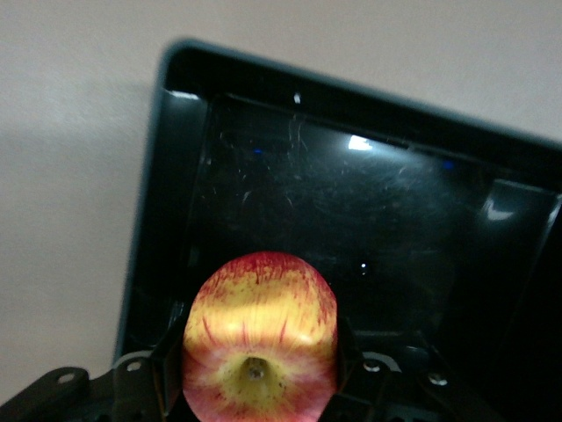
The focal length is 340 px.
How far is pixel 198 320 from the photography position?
0.423 ft

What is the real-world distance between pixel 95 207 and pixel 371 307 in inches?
9.51

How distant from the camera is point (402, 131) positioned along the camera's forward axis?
9.31 inches

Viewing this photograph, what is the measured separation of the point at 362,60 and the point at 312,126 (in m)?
0.060

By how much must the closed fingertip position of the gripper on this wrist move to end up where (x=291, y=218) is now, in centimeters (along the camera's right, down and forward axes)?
(1.6, -5.9, 11.0)

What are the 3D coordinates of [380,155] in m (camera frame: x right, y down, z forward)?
(0.076, -0.047, 0.267)

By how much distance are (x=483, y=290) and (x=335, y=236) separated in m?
0.144

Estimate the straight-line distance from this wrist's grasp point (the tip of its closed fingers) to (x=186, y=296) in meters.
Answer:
0.139

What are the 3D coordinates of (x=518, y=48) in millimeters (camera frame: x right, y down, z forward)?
(178, -126, 256)

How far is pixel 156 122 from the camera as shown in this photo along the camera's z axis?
0.155m

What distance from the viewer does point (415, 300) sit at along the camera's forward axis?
296 mm

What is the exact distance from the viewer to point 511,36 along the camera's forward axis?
0.254 m

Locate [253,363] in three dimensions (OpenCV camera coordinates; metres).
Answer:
(-0.012, 0.058, 0.132)

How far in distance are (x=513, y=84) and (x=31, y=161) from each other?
37.4cm

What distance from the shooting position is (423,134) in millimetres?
229

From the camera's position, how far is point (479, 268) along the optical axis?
29.4 centimetres

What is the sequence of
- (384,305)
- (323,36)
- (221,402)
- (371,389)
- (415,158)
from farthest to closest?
1. (384,305)
2. (415,158)
3. (323,36)
4. (221,402)
5. (371,389)

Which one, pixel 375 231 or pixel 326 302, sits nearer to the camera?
pixel 326 302

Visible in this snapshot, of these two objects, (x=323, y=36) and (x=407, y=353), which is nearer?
(x=323, y=36)

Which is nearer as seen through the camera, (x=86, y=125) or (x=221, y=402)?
(x=221, y=402)

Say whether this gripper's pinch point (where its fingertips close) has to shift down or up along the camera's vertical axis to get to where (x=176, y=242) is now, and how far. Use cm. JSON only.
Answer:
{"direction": "up", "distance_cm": 4.2}

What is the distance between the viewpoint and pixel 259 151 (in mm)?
261

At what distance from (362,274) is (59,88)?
27.3 cm

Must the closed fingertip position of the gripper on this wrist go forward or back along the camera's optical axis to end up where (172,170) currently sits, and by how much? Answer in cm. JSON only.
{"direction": "forward", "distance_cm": 3.5}

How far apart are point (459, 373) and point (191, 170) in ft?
0.990

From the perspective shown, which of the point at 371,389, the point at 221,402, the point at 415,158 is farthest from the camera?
the point at 415,158

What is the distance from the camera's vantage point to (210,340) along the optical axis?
0.403 ft
